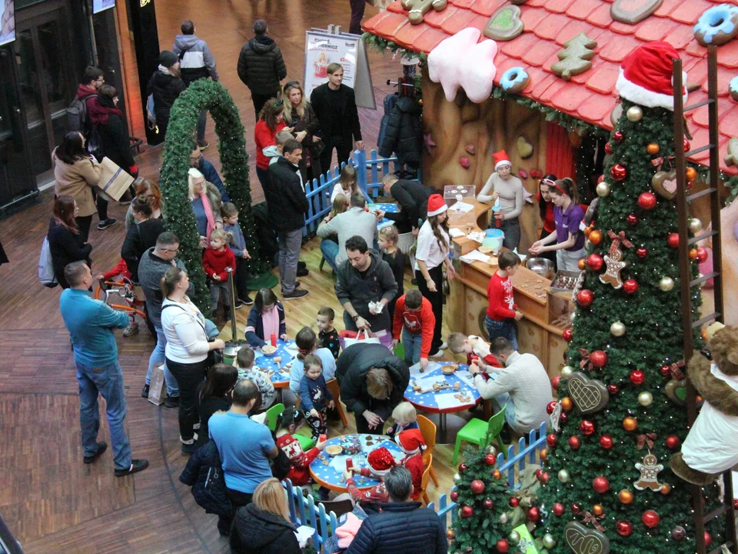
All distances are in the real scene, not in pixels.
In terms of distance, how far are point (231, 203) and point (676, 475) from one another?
18.9 ft

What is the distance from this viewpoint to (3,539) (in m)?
3.22

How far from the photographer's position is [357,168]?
39.3 ft

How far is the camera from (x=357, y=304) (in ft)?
28.8

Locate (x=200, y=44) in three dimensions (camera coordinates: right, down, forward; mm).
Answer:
(-2420, -3334, 14027)

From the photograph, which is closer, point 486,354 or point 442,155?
point 486,354

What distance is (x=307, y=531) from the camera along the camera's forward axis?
6738 millimetres

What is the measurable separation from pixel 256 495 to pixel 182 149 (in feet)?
13.8

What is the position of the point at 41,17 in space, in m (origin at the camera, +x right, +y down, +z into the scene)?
(-4.36, -3.46, 13.00)

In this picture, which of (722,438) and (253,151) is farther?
(253,151)

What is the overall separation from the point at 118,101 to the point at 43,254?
18.6 feet

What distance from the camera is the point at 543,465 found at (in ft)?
19.9

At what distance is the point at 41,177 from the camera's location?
13572 mm

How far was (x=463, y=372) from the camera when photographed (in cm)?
856

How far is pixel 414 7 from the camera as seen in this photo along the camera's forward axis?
37.1 feet

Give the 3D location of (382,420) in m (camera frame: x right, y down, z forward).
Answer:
(0.11, 1.15, 7.87)

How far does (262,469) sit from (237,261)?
12.5 ft

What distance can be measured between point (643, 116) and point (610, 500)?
7.06 feet

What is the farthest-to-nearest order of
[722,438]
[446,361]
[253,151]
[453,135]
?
1. [253,151]
2. [453,135]
3. [446,361]
4. [722,438]

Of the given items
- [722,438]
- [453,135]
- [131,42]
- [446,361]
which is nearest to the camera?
[722,438]

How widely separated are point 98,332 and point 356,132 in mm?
5585

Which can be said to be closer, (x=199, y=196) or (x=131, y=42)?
(x=199, y=196)

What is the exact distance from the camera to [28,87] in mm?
13041
